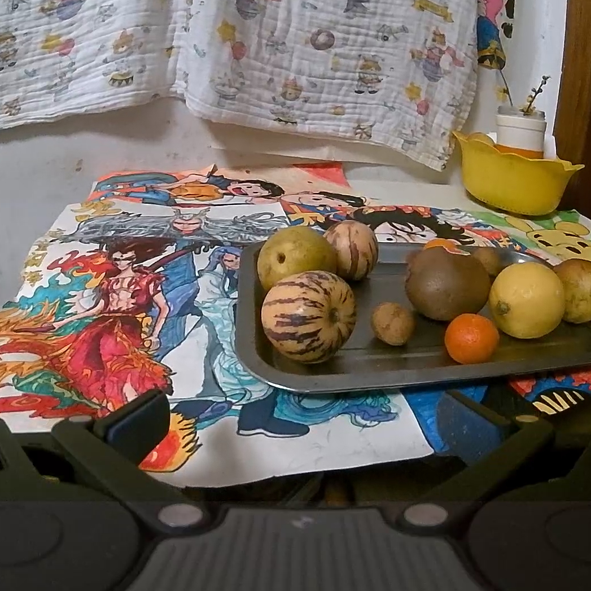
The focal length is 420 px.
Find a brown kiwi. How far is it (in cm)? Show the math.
Pixel: (445, 284)
Edge pixels: (441, 321), (453, 253)
Apparent span = sqrt((453 - 441)^2 + (321 - 253)^2) = 69 px
Actual span: about 4.7 cm
Depth = focal length * actual span / apparent span = 420 * 4.7 / 69 = 28.6 cm
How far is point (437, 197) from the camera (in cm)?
62.2
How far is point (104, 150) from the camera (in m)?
0.548
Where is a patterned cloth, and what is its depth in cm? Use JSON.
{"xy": [313, 18], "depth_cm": 50.7}
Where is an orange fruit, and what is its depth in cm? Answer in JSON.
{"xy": [473, 337], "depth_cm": 23.2}
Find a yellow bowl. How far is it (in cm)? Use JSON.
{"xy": [511, 182], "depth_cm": 54.2}
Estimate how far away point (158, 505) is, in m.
0.062
